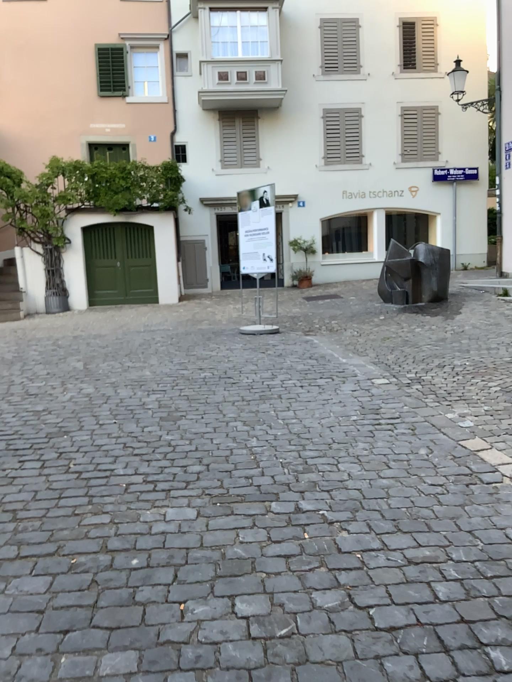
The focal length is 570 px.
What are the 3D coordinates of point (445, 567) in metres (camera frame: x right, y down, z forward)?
(0.76, 0.94, 2.29)

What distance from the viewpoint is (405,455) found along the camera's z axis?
346 centimetres

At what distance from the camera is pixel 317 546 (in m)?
2.46

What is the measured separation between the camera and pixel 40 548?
251 cm

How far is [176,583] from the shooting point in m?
2.22

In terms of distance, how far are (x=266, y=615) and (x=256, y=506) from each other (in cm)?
86

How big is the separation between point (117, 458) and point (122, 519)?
0.87 m

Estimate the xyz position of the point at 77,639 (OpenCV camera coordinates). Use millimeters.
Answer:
(-593, 1023, 1911)

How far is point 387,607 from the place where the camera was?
80.6 inches

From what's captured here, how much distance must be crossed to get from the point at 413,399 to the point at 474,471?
4.91 ft

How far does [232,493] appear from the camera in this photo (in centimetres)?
303

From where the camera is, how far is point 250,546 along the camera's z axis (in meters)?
2.48

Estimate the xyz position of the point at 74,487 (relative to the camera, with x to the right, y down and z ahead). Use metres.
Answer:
(-0.99, 0.85, 3.15)

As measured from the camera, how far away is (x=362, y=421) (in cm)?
418

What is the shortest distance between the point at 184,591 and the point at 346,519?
883 mm

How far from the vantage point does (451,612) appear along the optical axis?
6.59ft
